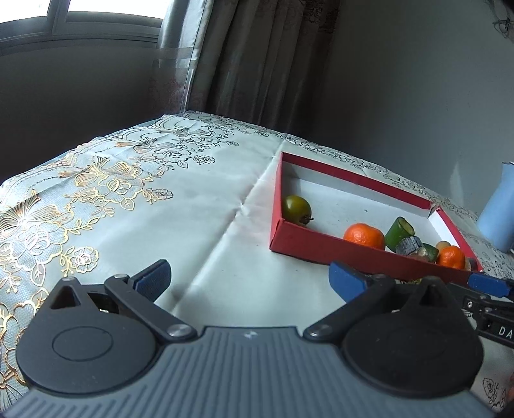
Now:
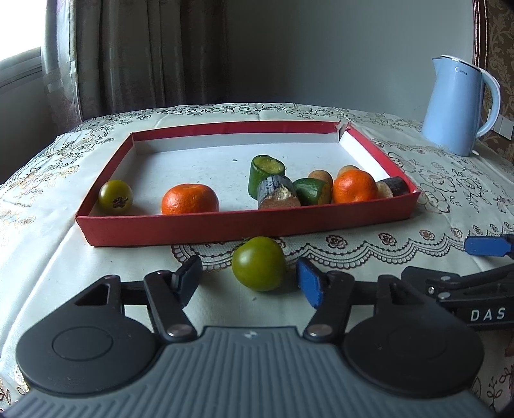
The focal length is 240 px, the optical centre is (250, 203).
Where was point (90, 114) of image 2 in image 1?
[195, 106]
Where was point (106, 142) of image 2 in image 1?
[232, 145]
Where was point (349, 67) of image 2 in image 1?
[424, 143]
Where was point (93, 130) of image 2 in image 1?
[211, 125]
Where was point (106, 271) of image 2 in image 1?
[295, 278]
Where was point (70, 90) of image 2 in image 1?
[184, 75]
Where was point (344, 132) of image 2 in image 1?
[434, 212]
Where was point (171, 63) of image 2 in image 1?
[276, 87]
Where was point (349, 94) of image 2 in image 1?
[417, 169]
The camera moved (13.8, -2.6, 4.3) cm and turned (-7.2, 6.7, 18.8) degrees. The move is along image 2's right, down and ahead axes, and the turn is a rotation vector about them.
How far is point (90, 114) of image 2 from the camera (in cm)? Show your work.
In image 1: (195, 106)
Lens distortion: too large to triangulate
Depth ~ 55.9 cm
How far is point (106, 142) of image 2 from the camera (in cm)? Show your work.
In image 1: (232, 145)
Lens distortion: too large to triangulate
Depth ~ 36.9 cm
